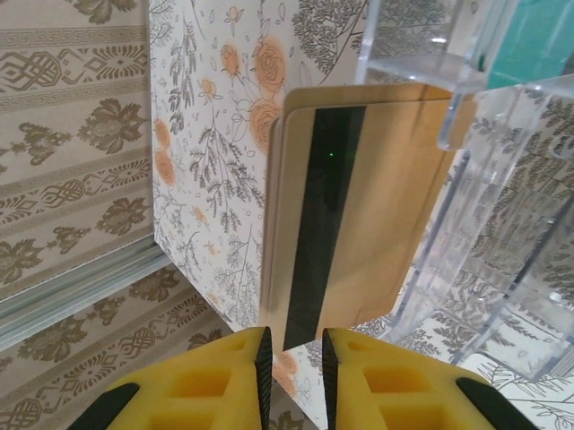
depth from camera for the tan card near 359,206
Give it in m. Format: JSON Answer: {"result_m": 0.094}
Say how far the tan card near 359,206 is from point 391,241. Give it in m. Format: JSON Answer: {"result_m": 0.023}
Along the viewing direction, how far away is point 391,241? Give it in m. Format: JSON Answer: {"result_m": 0.109}
What is the depth value of point 250,348? Give it in m. Format: JSON Answer: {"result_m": 0.078}
From the camera, how far is point 235,82? Give it in m. Format: JSON Answer: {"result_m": 0.252}
Need to know if point 113,374 is further from the camera than point 348,219. Format: JSON Answer: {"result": true}
Need to know how much deeper point 165,150 is than point 434,195. Give it in m. Format: JSON Answer: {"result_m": 0.259}
